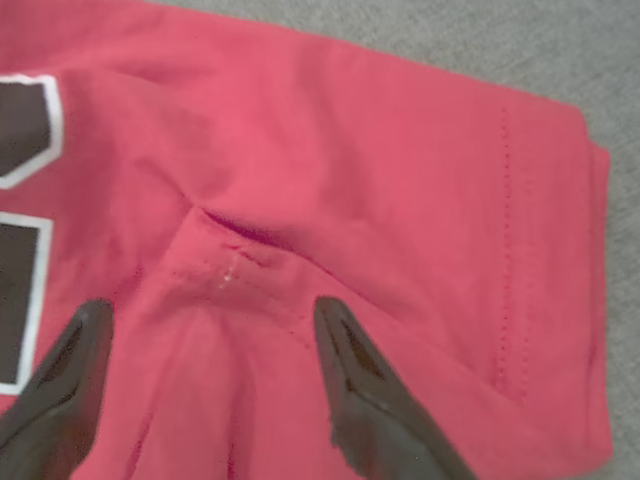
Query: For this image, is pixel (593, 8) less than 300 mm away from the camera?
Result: yes
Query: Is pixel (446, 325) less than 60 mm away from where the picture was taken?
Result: no
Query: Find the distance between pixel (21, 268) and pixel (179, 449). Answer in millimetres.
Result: 56
